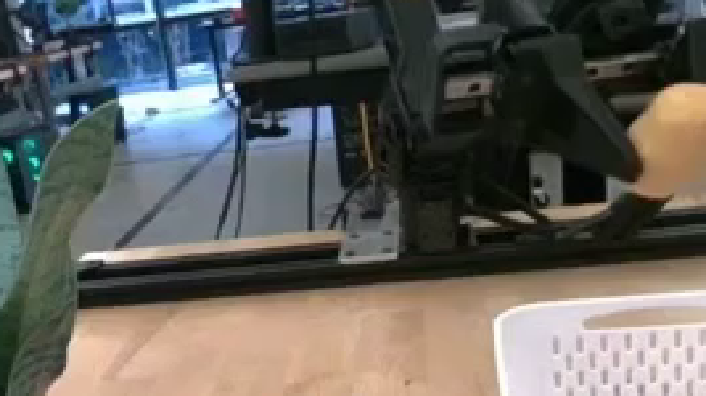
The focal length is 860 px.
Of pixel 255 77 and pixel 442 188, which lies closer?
pixel 442 188

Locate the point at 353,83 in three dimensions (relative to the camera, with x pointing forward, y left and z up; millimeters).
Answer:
(1170, 4, 149)

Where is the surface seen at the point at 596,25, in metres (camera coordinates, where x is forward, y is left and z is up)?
(0.447, -0.116, 0.082)

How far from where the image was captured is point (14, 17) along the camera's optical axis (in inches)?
174.73

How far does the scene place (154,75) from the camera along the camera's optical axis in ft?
15.15

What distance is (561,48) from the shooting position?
1.399 ft

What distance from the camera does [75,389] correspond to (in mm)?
588

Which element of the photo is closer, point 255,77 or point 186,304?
point 186,304

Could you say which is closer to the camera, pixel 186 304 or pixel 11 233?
pixel 11 233

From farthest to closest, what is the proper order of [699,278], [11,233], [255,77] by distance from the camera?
[255,77], [699,278], [11,233]

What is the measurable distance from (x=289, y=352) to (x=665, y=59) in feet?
1.01

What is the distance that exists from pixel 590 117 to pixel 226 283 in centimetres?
40.7

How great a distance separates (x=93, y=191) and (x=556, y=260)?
492 mm

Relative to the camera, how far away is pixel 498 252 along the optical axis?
70.7cm

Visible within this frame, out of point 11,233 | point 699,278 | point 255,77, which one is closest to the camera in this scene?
point 11,233

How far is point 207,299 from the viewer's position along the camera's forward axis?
0.73 m

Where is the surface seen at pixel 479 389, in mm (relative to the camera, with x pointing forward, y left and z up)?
(525, -76, -118)

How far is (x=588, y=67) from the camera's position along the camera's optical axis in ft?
1.49

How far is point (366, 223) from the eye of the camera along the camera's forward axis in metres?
0.80

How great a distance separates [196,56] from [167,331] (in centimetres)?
405.5

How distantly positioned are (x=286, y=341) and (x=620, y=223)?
28.6 cm

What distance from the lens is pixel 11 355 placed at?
0.30m

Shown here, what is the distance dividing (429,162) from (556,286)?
0.14m
